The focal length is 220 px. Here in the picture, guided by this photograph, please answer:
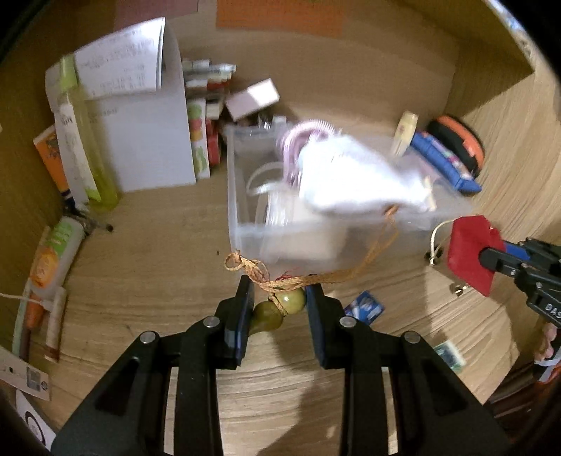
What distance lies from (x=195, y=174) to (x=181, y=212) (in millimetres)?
70

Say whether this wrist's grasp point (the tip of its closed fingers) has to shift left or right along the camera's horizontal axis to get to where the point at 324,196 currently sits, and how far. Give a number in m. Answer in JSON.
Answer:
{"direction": "right", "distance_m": 0.026}

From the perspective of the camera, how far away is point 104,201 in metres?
0.214

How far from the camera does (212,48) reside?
9.37 inches

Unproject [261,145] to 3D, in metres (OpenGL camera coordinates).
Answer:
(-0.023, 0.097, -0.244)

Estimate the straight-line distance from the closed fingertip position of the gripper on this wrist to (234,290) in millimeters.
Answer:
64

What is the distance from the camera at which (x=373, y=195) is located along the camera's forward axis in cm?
12.8

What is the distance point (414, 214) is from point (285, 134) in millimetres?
152

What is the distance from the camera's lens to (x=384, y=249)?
0.189 meters

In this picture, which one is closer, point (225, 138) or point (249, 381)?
point (249, 381)

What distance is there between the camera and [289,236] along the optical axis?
0.448ft

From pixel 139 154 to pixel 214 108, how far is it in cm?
11.4

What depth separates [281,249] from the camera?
5.73 inches

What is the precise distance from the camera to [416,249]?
0.691 ft

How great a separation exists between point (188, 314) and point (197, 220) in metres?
0.109

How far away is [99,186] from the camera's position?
0.656 feet

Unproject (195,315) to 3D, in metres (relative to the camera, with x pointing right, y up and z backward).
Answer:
(-0.070, -0.073, -0.157)

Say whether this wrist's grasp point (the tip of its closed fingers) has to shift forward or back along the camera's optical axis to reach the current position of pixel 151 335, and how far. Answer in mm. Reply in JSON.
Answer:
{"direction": "back", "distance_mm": 65}

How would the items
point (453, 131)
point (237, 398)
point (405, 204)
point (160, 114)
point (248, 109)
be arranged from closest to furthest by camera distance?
point (237, 398) < point (405, 204) < point (160, 114) < point (248, 109) < point (453, 131)

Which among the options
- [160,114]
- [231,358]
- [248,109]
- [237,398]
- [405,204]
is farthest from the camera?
[248,109]

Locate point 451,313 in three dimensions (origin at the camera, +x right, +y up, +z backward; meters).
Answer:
(0.185, -0.094, -0.165)

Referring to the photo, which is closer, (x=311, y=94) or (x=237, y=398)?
(x=237, y=398)

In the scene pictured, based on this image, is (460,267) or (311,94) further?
(311,94)

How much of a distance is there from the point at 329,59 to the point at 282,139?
221mm

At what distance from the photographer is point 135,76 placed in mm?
127

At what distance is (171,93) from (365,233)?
0.238m

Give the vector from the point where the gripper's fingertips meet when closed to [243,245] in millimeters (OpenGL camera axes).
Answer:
(-23, 24, 0)
